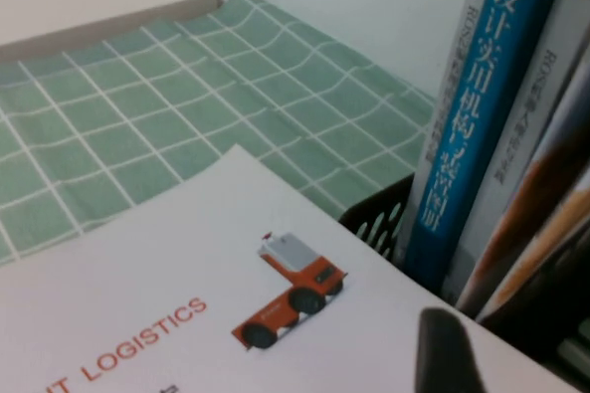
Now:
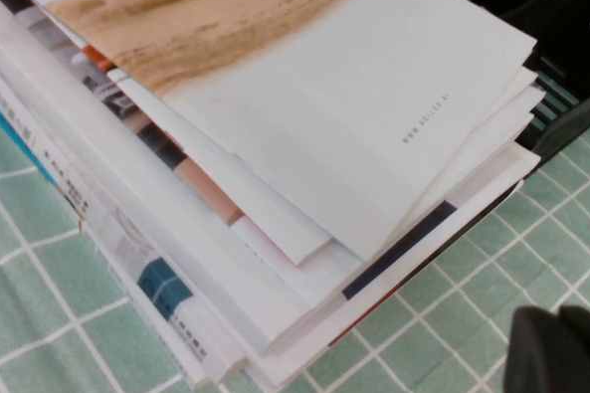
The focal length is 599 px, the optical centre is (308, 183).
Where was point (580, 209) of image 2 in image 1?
out of view
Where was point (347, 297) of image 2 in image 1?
out of view
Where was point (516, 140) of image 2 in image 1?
out of view
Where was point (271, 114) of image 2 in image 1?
out of view
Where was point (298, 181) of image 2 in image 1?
out of view
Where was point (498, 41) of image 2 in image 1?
out of view
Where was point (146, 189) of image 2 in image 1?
out of view
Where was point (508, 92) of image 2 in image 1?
out of view
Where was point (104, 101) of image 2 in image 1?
out of view
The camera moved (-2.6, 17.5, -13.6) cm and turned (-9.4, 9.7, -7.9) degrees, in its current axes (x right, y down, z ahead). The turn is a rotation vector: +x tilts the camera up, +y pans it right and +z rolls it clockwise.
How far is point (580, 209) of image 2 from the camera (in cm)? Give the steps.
Same point in image 1: out of view, so can't triangulate
Depth by eye ~ 44.9 cm
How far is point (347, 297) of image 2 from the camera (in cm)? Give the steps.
Same point in image 1: out of view, so can't triangulate
Depth by eye ~ 24.5 cm
